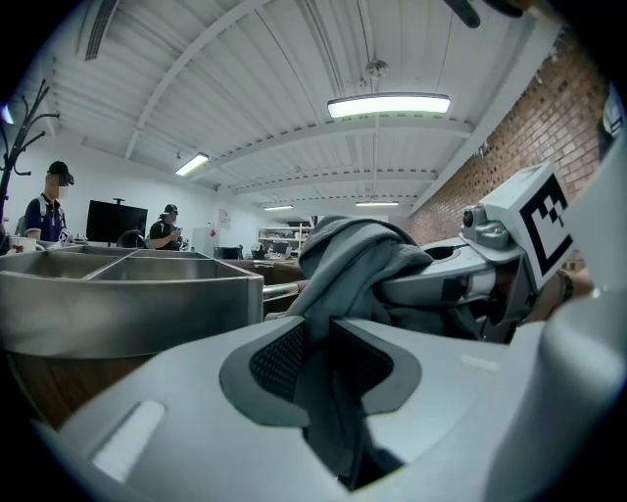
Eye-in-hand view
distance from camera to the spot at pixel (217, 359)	4.5 cm
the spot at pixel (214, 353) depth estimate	4.8 cm
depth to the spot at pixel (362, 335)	7.0 cm
